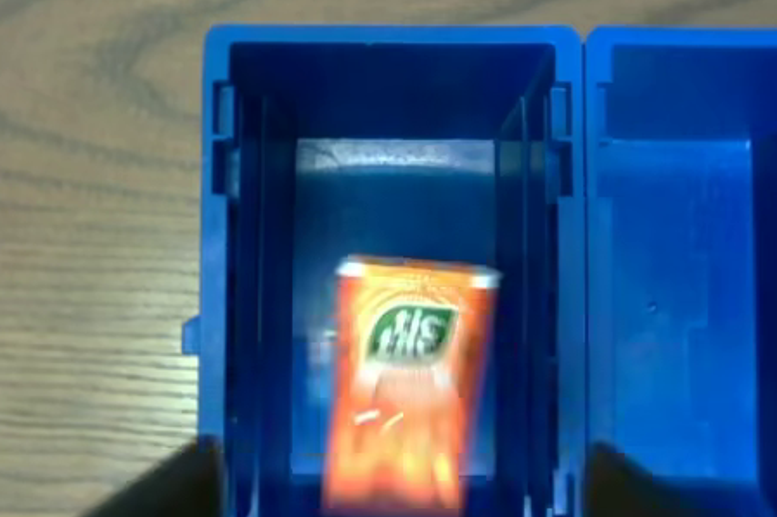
the orange box near x=416, y=306 lateral displacement from the jaws: 2 millimeters to the right
fingers to the orange box near x=416, y=306 forward along the gripper's axis: 91 millimeters
